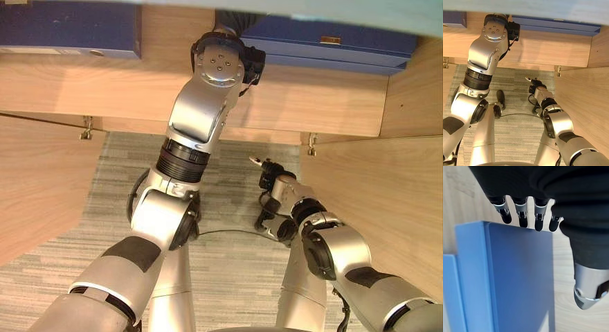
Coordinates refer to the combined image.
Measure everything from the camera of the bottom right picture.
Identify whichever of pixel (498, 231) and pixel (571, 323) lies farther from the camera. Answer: Pixel (571, 323).
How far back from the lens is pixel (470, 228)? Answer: About 3.8 inches.
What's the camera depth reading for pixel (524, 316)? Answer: About 5.8 inches.
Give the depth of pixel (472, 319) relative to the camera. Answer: About 4.6 inches.
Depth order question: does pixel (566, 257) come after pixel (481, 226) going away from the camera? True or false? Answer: True.
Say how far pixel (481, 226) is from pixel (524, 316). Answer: About 5.1 inches.
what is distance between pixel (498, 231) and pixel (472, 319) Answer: About 3.9 inches.
